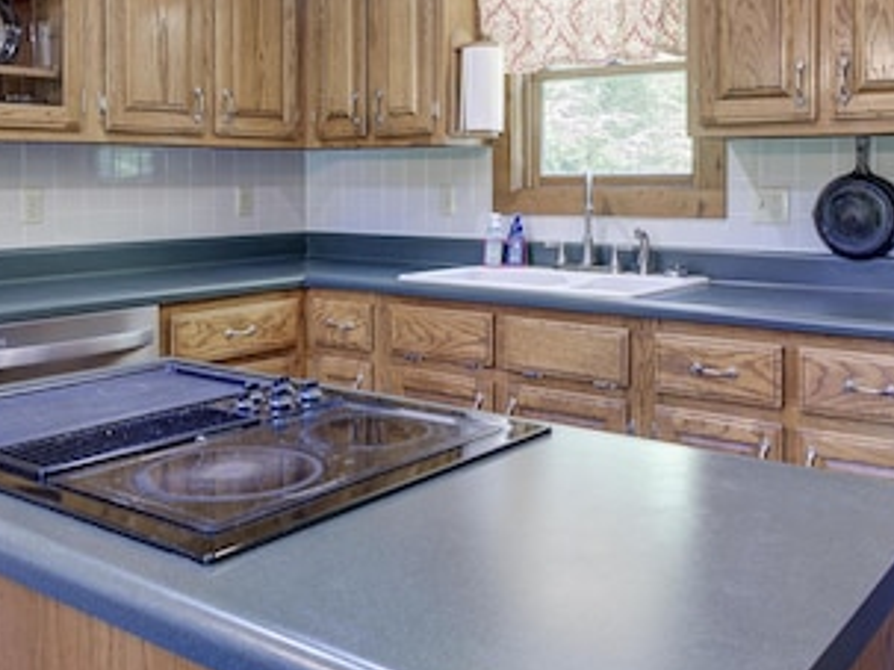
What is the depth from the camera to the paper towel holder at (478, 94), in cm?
350.0
